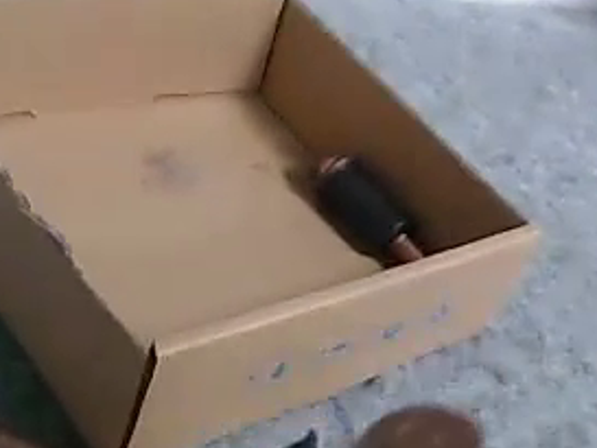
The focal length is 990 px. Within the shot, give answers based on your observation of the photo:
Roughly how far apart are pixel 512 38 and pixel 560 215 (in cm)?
15.1

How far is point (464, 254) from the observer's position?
11.59 inches

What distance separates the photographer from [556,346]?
35.4 centimetres

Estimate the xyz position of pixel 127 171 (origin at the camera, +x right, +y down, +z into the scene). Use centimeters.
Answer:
(-6.0, -1.8, 35.7)

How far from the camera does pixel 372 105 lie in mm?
369

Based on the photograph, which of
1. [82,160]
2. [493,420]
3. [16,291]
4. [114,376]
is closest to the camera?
[114,376]

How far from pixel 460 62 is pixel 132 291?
0.823 feet

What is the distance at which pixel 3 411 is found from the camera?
10.64 inches

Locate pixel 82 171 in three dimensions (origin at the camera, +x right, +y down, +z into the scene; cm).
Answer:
(-7.4, -1.8, 35.0)

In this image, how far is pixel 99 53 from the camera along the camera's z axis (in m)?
0.361

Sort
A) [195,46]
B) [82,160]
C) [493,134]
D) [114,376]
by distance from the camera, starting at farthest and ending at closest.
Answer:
[493,134]
[195,46]
[82,160]
[114,376]

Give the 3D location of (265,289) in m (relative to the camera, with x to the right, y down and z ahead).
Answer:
(-0.011, 0.022, 0.332)

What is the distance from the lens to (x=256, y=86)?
415 millimetres

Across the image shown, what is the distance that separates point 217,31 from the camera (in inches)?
15.12

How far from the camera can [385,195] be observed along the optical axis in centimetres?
36.2

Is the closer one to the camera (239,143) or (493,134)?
(239,143)

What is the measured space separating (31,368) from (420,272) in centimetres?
11.4

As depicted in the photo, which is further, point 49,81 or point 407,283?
point 49,81

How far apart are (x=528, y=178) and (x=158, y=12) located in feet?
0.577

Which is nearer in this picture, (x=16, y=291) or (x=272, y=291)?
(x=16, y=291)

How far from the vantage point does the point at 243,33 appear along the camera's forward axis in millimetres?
392

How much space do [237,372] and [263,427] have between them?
42mm

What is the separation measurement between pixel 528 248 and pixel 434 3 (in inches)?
10.09
